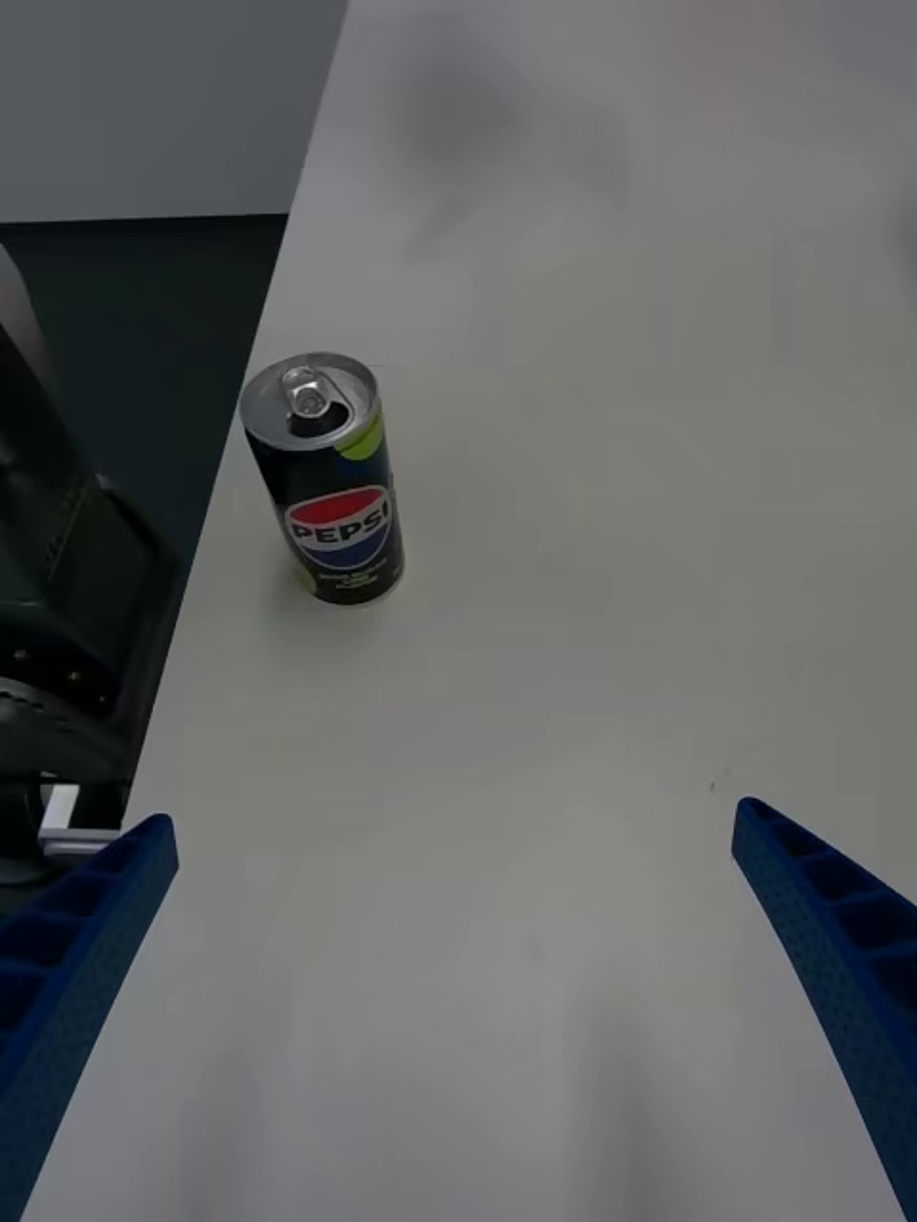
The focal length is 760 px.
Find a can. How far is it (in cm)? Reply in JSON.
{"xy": [319, 440], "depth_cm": 26.6}
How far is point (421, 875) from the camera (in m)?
0.279
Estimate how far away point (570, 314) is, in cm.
45.8
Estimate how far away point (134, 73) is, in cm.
158.2
